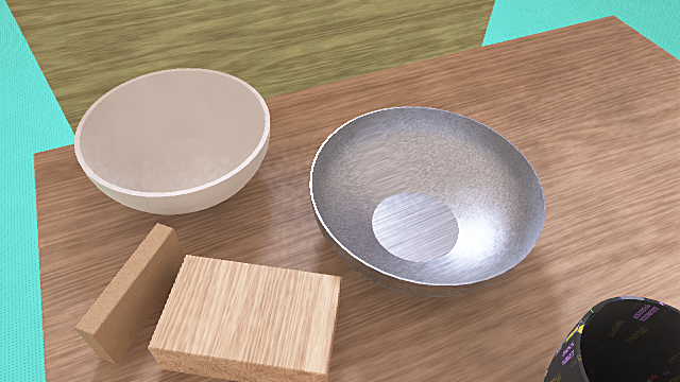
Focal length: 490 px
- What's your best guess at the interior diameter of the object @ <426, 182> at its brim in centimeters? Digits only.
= 20
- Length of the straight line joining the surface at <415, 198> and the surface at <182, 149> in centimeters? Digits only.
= 25
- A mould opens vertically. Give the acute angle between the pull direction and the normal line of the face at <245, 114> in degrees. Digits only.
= 64
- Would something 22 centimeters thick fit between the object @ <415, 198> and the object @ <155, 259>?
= no
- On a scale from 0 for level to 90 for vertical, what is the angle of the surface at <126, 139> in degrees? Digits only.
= 51
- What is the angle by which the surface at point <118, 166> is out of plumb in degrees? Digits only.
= 43
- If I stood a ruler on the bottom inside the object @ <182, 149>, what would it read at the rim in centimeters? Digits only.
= 6
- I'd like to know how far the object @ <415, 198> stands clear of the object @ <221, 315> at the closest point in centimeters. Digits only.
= 1
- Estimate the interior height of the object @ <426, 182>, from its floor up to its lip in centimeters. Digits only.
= 6
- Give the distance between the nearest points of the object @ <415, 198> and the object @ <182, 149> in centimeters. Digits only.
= 5
